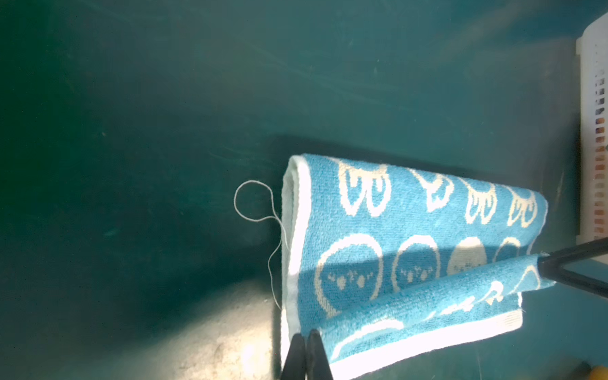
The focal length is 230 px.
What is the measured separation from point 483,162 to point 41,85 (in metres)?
0.292

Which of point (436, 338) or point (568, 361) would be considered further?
point (568, 361)

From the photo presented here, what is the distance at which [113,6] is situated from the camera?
0.100 metres

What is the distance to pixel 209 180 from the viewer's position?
115mm

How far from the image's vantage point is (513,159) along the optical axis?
228mm

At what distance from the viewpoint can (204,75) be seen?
0.114 metres

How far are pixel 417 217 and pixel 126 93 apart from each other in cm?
16.4

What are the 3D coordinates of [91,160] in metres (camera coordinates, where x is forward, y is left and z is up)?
(0.097, 0.089, 0.012)

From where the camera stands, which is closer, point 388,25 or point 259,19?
point 259,19

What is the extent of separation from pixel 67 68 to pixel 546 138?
402 millimetres

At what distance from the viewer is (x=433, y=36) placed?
0.179m

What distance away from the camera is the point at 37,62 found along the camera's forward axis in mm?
91

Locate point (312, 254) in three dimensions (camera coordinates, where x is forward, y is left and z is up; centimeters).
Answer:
(11.4, -0.4, -3.0)

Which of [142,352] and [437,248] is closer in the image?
[142,352]

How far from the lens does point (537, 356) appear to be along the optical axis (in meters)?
0.259

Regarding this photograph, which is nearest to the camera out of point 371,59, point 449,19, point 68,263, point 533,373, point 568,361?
point 68,263

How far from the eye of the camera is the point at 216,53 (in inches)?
4.60

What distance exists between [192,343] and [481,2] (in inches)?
12.61

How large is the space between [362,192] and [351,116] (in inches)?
2.11

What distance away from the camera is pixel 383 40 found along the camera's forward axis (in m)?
0.159

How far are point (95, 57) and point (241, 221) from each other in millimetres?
89

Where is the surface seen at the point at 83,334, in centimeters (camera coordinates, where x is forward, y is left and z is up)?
(9.6, 9.3, -5.7)

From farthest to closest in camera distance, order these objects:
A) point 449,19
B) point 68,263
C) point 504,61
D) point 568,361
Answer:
point 568,361, point 504,61, point 449,19, point 68,263
